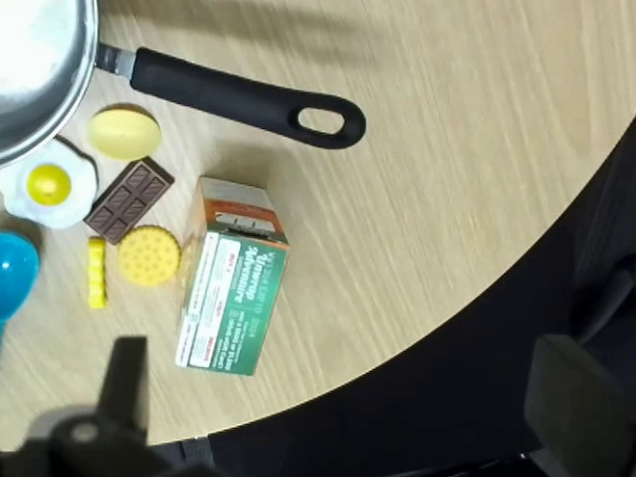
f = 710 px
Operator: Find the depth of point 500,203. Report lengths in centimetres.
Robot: about 57.1 centimetres
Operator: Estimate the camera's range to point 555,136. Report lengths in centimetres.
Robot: about 56.0 centimetres
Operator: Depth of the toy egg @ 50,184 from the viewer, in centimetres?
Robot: about 47.9 centimetres
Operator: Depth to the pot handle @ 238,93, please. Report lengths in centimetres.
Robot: about 37.2 centimetres
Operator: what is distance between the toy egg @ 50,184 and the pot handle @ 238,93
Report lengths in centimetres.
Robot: about 18.4 centimetres
